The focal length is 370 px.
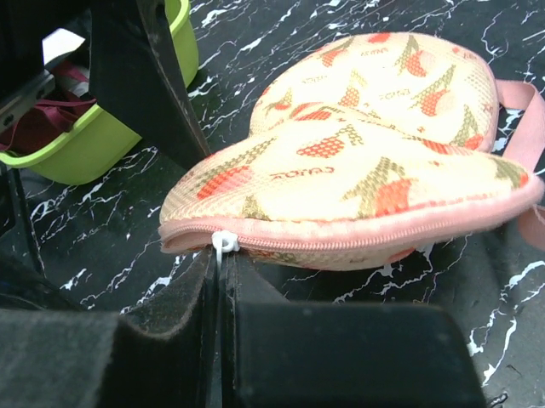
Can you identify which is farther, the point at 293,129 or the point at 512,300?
the point at 512,300

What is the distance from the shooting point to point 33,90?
0.512 ft

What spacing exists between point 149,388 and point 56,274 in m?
0.38

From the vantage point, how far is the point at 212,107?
41.5 centimetres

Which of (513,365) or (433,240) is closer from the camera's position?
(433,240)

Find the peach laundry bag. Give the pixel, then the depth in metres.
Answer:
[358, 170], 0.141 metres

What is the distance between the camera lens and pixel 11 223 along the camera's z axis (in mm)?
427

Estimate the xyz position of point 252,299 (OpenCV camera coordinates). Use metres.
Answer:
(-0.005, 0.022, 0.085)

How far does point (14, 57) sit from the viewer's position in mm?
134

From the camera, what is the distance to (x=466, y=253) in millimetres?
244

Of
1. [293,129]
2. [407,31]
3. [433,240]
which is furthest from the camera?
[407,31]

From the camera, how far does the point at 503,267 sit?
0.23 meters

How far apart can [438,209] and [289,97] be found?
151 mm

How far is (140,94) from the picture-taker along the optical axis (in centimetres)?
16.8

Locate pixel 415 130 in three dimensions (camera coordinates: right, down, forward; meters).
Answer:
(0.078, -0.040, 0.210)

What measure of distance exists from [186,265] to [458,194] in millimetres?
228

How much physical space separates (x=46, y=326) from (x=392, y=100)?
221 millimetres

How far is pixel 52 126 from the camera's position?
0.34m
